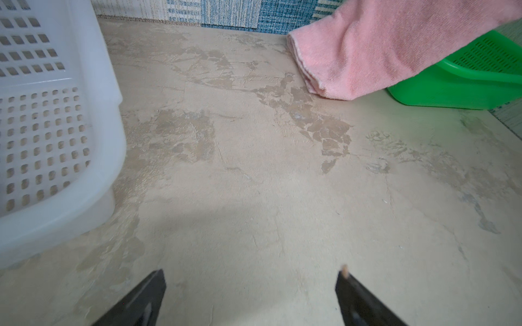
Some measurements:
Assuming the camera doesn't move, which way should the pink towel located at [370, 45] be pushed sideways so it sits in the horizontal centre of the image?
Left.
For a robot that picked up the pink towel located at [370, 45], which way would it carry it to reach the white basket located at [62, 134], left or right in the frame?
Left.
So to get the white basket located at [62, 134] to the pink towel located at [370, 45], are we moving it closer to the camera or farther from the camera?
Farther.
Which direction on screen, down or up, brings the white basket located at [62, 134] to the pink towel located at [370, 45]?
Up.
